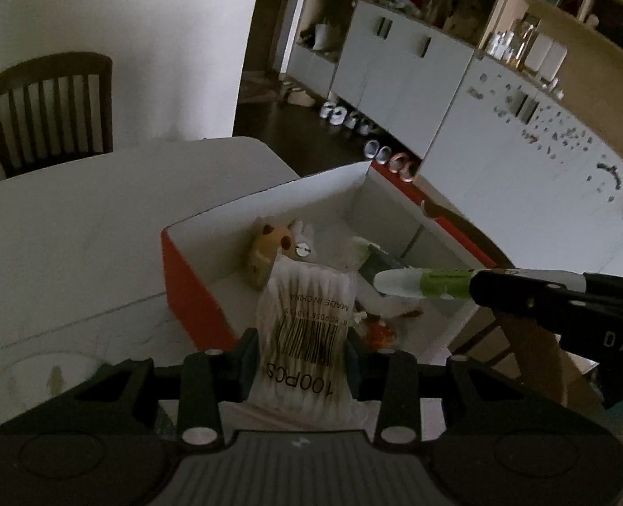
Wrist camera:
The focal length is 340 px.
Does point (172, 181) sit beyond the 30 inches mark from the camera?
No.
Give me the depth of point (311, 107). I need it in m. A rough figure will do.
2.52
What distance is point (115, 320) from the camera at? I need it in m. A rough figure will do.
0.29
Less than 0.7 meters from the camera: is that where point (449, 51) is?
No.
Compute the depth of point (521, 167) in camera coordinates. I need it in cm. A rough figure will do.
145
